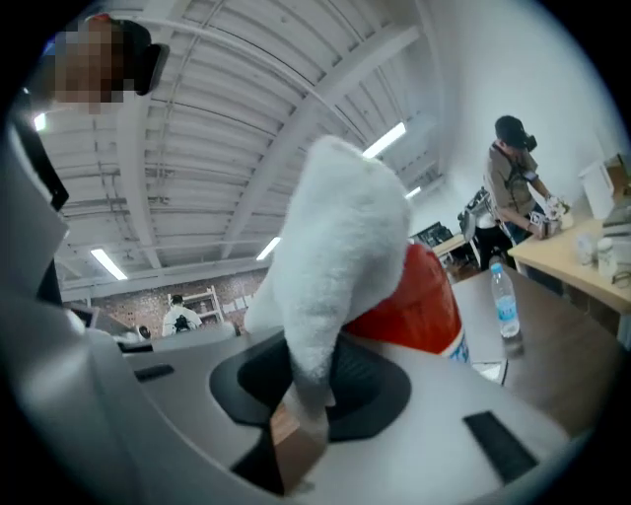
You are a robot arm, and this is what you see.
Q: I'd like the distance from the camera to pixel x=336, y=127. In meters, please.
A: Roughly 1.83 m.
Q: Please compute the straight-line distance between pixel x=329, y=291 and pixel x=217, y=231. In meters, please.
A: Roughly 3.64 m.
Q: Which of these two is further from the camera: pixel x=183, y=232, pixel x=227, y=151?
A: Pixel x=183, y=232.
